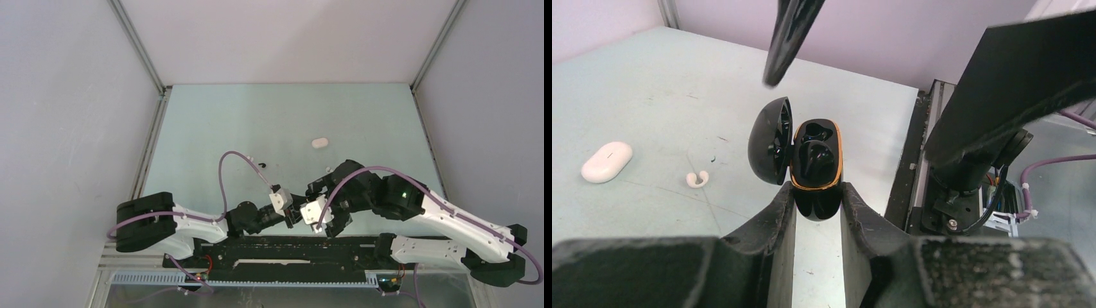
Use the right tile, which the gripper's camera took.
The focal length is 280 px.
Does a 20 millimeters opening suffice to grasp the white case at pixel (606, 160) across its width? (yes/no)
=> No
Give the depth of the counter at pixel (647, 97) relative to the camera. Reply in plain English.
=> The depth is 495 millimeters.
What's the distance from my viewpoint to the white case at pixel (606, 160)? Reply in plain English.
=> Somewhere near 352 millimeters.
